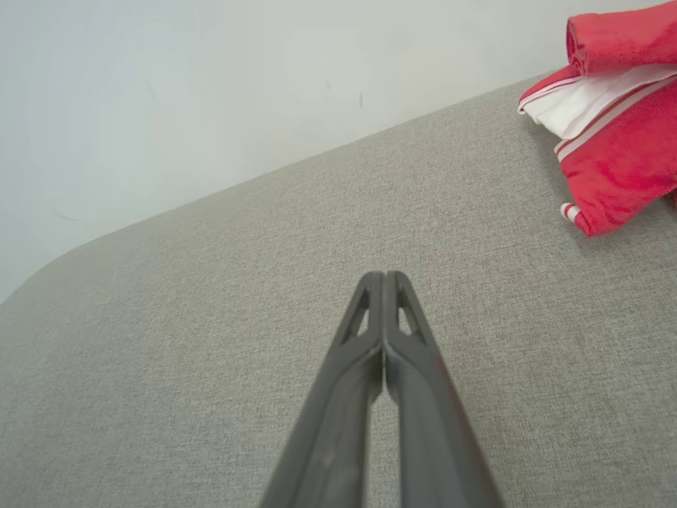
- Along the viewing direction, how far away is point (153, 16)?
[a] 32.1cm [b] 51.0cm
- b
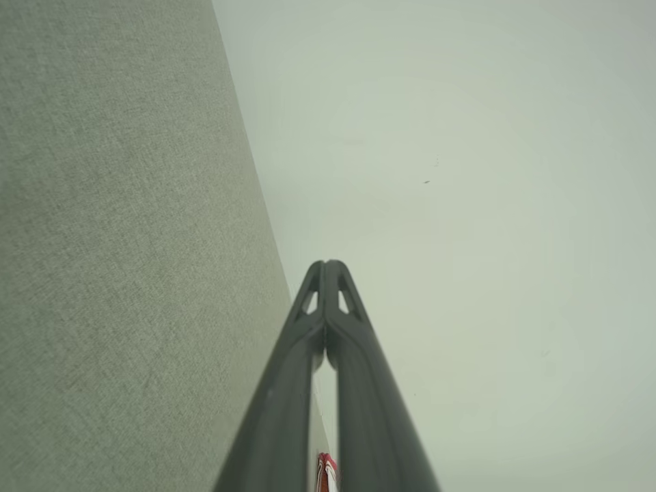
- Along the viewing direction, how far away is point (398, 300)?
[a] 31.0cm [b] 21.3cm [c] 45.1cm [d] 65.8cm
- d
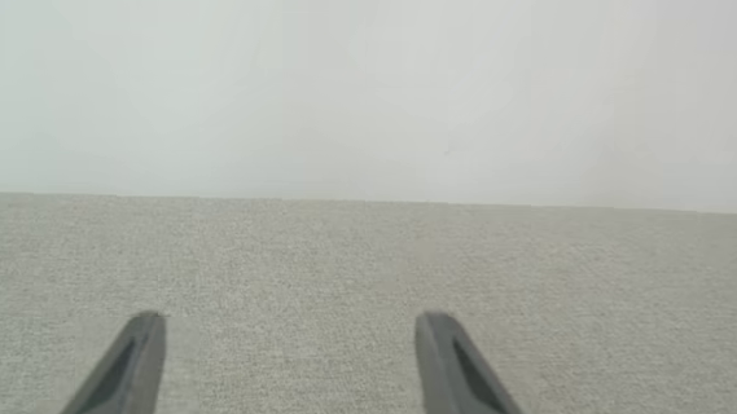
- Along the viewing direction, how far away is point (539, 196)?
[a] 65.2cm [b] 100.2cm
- a
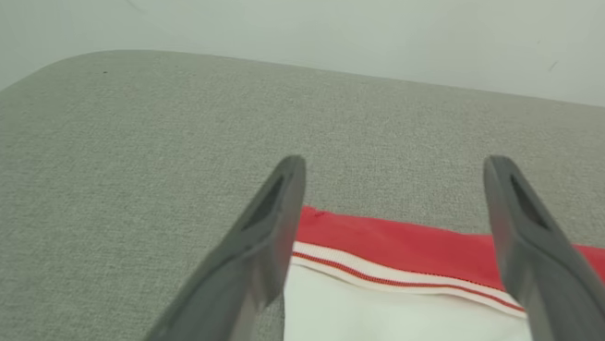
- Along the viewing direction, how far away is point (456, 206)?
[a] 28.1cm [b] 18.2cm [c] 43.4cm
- a
